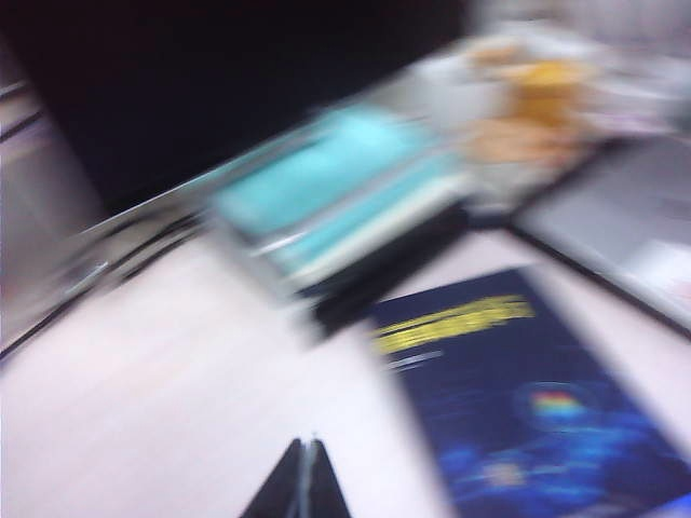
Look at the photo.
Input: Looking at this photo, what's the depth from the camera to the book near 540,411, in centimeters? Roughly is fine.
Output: roughly 43 cm
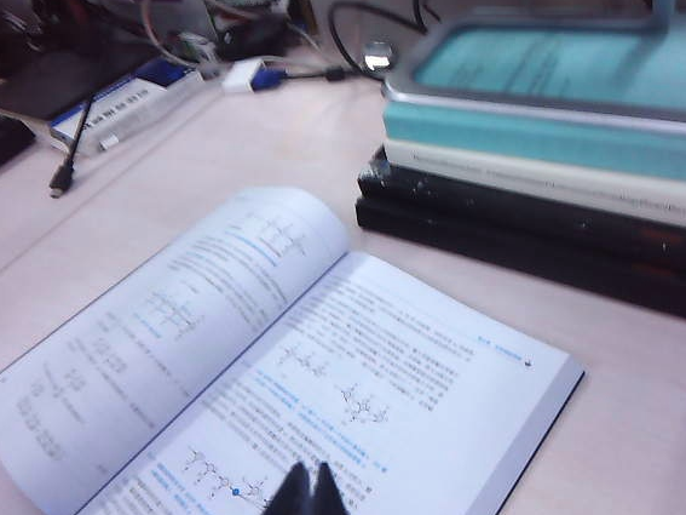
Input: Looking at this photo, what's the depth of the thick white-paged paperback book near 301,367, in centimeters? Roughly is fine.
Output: roughly 37 cm
